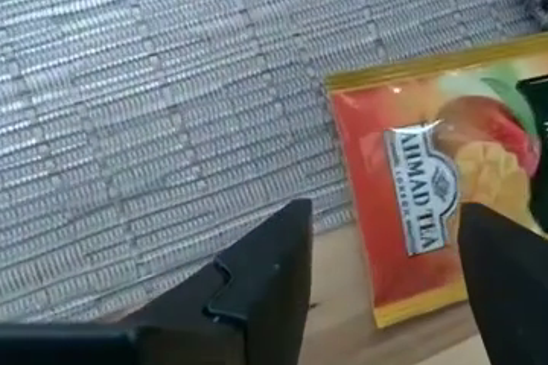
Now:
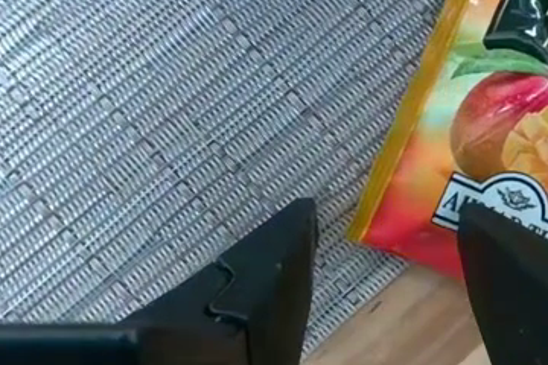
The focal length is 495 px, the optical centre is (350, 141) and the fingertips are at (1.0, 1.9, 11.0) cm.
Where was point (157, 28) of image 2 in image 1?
out of view
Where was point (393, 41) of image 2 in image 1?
[461, 18]
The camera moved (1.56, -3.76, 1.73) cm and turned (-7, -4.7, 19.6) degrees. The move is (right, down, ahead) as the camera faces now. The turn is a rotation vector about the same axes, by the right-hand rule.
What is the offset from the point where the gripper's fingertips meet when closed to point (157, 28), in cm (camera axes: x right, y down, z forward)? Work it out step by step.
In image 1: out of view, so can't triangulate
Depth by eye: about 10.4 cm
Right of the camera = (x - centre x) * depth / focal length = (157 - 350) * 10.4 / 495 = -4.1 cm
Down from the camera = (y - centre y) * depth / focal length = (28 - 141) * 10.4 / 495 = -2.4 cm
From the fingertips = (right, down, depth) - fingertips = (-4.1, -2.4, 10.4) - (1.0, 1.9, 11.0) = (-5.1, -4.3, -0.6) cm
If I closed now, would that point be between the fingertips? no
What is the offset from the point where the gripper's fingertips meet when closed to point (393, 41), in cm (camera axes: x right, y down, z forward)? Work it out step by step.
In image 1: (461, 18)
Lens distortion: small
Without the rotation = (461, 18) rotated by (7, 4.7, -19.6) degrees = (448, -90)
Parallax in y = -90 - 41 = -131 px
Pixels from centre = -90 - 141 = -231 px
Depth = (focal length * move down - pixels from centre * move ahead) / parallax = (495 * (-3.76) - (-231) * 1.73) / (-131) = (-1861.2 - (-399.63)) / (-131) = -1461.57 / (-131) = 11.2 cm
Right of the camera = (x - centre x) * depth / focal length = (393 - 350) * 11.2 / 495 = 1.0 cm
Down from the camera = (y - centre y) * depth / focal length = (41 - 141) * 11.2 / 495 = -2.3 cm
From the fingertips = (right, down, depth) - fingertips = (1.0, -2.3, 11.2) - (1.0, 1.9, 11.0) = (0.0, -4.2, 0.2) cm
If I closed now, would that point be between the fingertips? no
